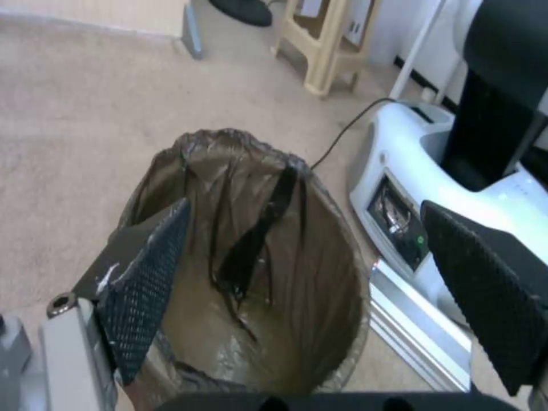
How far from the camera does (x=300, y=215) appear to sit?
37.1cm

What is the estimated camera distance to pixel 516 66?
1.597ft

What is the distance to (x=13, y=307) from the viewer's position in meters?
0.387

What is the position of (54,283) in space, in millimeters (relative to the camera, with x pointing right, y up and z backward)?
(-332, -85, -424)

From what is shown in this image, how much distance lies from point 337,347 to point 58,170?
57.3cm

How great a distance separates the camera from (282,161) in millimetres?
350

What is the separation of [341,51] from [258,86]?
41.1cm

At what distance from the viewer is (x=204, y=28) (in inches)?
48.93

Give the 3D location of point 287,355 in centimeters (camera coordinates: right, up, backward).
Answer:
(2.3, -16.5, -41.9)

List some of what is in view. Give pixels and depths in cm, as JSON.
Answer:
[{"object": "trash can", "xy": [319, 268], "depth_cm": 36.9}]

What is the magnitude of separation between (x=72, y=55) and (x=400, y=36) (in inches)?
77.09

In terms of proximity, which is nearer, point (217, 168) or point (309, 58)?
point (217, 168)

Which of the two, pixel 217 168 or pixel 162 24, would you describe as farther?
pixel 162 24

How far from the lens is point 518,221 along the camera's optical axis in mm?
537

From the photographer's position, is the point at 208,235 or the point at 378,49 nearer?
the point at 208,235

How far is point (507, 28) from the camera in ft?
1.575

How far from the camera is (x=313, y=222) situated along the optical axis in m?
0.363

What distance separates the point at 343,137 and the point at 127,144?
73.9cm
